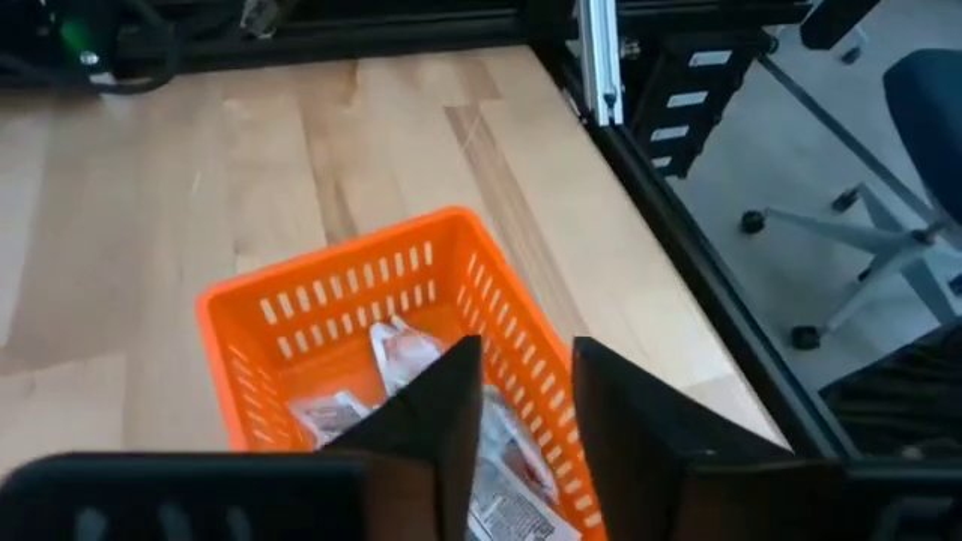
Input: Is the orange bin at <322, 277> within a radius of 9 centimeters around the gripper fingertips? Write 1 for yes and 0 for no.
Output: 0
